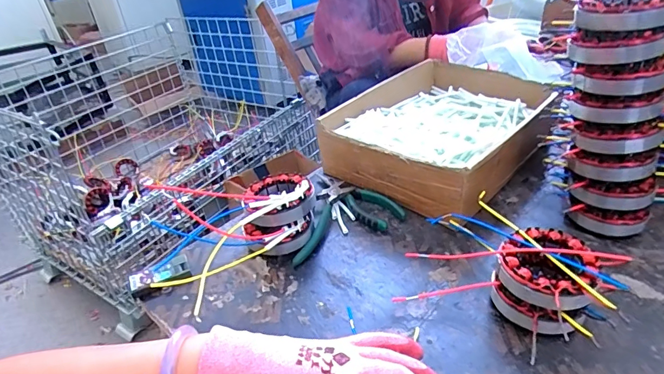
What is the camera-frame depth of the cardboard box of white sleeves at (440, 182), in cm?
67.2
